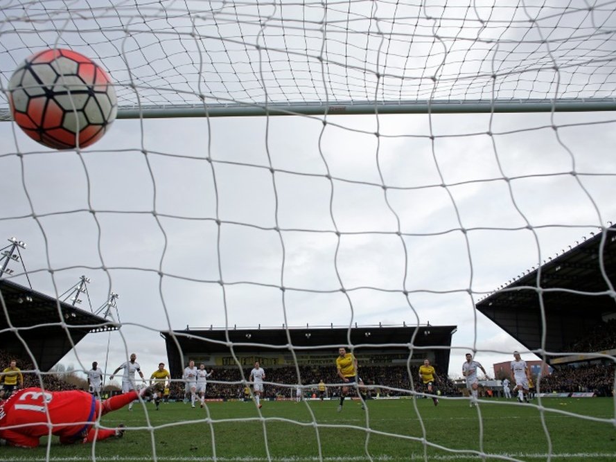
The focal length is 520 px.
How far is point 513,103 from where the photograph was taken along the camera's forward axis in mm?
4039

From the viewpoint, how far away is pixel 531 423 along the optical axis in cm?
667

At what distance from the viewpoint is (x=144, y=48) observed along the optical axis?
4.26 m

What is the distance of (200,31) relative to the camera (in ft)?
13.6

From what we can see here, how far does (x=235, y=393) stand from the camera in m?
31.6

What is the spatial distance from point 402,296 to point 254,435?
9.61 feet

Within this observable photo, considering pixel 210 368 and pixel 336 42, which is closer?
pixel 336 42

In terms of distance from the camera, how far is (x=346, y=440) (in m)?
4.83

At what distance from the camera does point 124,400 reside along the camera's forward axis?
4.99 meters

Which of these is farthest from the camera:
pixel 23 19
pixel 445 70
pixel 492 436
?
pixel 492 436

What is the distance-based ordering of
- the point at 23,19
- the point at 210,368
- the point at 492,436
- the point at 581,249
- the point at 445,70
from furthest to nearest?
the point at 210,368 > the point at 581,249 > the point at 492,436 > the point at 445,70 > the point at 23,19

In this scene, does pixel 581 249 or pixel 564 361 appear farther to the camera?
pixel 564 361

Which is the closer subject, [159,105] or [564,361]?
[159,105]

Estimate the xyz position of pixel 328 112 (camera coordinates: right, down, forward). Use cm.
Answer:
(16, -92, 406)

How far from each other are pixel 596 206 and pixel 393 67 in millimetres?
2163

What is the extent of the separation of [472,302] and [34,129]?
2.91 m

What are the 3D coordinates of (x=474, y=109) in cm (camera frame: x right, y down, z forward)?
(130, -94, 410)

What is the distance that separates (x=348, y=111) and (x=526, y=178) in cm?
141

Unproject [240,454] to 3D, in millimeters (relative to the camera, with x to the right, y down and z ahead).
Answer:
(-539, 1776, 4151)

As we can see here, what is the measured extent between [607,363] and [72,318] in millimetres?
32152

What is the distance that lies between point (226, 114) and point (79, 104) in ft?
3.82

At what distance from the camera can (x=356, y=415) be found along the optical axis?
30.7 feet

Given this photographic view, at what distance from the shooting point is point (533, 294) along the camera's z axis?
110 ft
